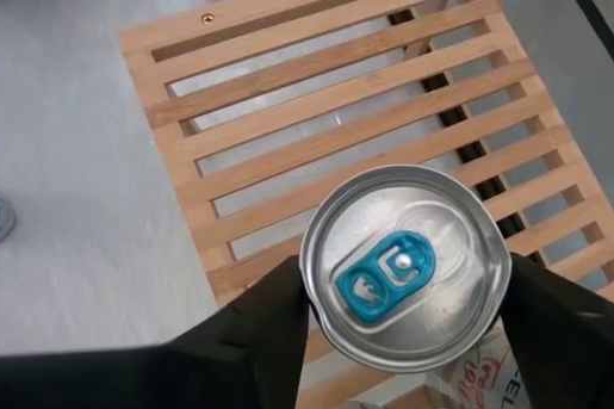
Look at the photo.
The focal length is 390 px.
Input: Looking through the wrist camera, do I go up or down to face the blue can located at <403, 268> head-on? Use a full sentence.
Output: In the gripper's camera frame, the direction toward the blue can located at <403, 268> is up.
